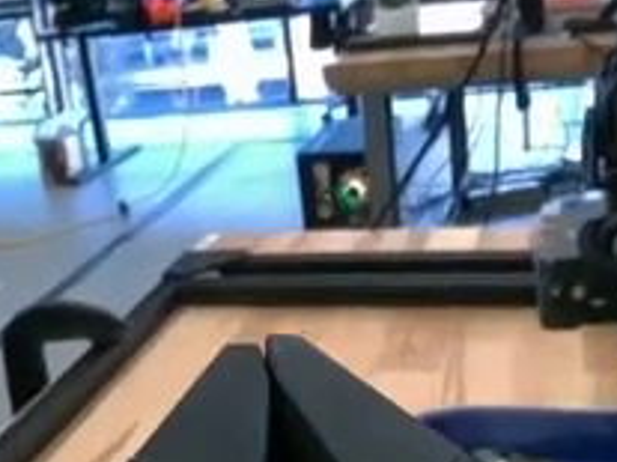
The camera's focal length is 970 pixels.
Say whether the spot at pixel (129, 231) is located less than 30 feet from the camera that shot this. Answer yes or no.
yes
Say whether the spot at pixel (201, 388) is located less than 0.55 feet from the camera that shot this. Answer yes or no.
yes
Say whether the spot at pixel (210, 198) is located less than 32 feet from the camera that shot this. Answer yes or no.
yes
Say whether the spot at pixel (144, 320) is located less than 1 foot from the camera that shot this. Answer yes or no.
no
